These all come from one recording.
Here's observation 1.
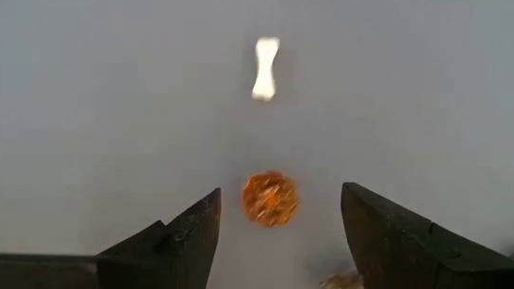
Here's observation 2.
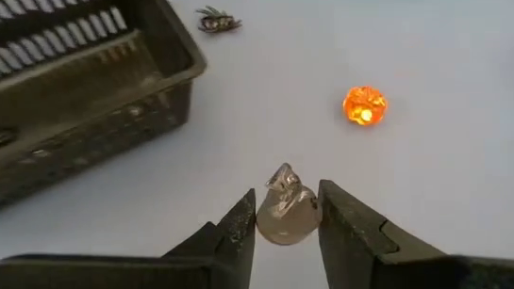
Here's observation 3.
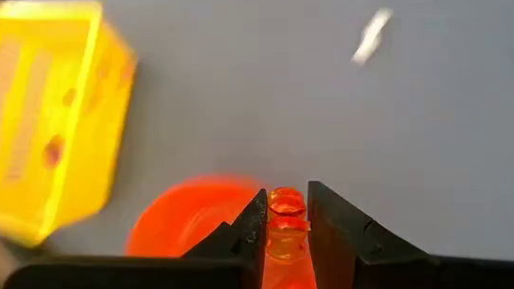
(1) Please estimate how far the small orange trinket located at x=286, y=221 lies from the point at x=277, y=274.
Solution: approx 10.8 cm
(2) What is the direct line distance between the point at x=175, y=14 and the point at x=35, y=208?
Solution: The distance is about 19.5 cm.
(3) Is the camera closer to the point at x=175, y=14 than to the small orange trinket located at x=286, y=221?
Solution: No.
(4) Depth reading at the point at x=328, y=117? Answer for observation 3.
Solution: Around 20.2 cm.
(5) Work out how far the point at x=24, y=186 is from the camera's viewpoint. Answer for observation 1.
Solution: 12.5 cm.
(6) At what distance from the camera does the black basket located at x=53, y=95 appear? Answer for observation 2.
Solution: Estimated at 18.0 cm.
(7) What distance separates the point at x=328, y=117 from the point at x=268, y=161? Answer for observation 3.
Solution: Roughly 5.0 cm.
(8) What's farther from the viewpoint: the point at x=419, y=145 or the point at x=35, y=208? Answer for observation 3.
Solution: The point at x=35, y=208 is the more distant one.
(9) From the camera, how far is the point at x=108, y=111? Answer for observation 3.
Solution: About 22.4 cm from the camera.
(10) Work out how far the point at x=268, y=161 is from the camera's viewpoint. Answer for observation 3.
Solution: 21.0 cm.
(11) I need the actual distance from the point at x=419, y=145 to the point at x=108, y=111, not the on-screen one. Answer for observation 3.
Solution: My estimate is 21.4 cm.
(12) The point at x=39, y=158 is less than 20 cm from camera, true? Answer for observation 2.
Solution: Yes.
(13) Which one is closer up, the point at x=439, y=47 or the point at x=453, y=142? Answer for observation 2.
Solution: The point at x=453, y=142, it seems.
